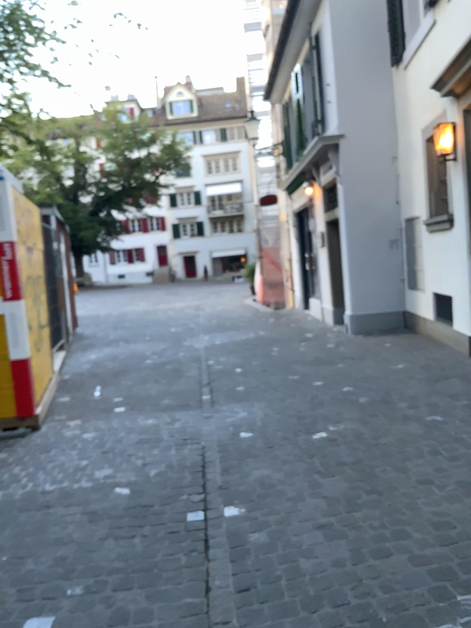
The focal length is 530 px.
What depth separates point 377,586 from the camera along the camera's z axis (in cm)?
201

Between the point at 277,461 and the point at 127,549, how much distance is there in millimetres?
1169

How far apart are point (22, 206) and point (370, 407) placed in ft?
11.3

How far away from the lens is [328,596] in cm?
199

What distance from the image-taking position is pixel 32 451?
13.0 ft

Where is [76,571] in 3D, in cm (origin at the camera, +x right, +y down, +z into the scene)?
(-70, 117, 234)

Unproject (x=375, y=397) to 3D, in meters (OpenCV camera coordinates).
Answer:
(1.16, 0.74, 4.35)

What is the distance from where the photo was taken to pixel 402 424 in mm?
3680

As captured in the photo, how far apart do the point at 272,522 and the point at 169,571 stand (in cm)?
57

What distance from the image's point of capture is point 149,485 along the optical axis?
3.20 meters

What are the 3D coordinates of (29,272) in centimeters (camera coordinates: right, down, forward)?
(-187, -32, 482)

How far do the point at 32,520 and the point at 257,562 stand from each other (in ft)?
4.35

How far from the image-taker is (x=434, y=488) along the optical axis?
270 cm

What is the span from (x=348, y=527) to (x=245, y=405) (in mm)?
2411

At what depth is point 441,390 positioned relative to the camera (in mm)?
4332

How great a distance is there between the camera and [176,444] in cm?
391

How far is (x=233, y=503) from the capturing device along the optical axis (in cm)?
286
